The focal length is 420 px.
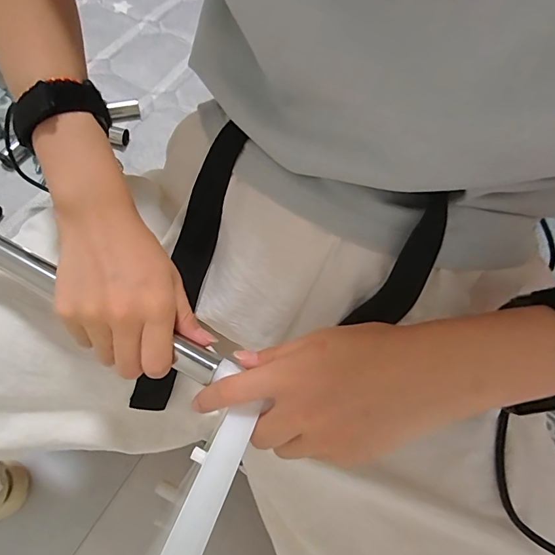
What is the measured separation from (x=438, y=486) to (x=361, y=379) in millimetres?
129

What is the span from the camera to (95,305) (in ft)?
0.77

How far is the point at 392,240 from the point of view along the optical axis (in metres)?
0.27

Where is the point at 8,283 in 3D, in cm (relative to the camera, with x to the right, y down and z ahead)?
(-22.0, 0.5, 31.0)

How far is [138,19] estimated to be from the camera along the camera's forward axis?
26.22 inches

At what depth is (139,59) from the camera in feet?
2.03

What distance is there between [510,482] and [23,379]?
0.36 m

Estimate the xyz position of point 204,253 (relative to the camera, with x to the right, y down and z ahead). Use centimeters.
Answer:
(-6.0, -1.9, 32.2)

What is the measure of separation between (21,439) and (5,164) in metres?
0.35

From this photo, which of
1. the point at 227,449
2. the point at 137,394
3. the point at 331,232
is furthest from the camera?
the point at 137,394

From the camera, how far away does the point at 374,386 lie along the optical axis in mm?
233

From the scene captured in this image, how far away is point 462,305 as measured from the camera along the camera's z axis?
303mm

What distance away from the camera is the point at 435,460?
312 mm

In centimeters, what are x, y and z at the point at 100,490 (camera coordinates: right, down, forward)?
(-30.9, 36.7, 68.3)

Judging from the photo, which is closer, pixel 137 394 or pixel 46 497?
pixel 137 394

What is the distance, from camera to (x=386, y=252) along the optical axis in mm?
271

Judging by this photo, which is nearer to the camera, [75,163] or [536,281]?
[75,163]

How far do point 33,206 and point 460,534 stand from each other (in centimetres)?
50.5

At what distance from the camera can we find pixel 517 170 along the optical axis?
207 millimetres

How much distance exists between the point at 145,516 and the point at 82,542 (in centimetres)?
10.7

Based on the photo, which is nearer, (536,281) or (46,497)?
(536,281)

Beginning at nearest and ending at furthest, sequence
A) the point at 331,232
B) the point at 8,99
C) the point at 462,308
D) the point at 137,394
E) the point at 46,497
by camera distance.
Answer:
the point at 331,232
the point at 462,308
the point at 137,394
the point at 8,99
the point at 46,497

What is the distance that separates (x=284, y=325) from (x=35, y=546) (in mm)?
639
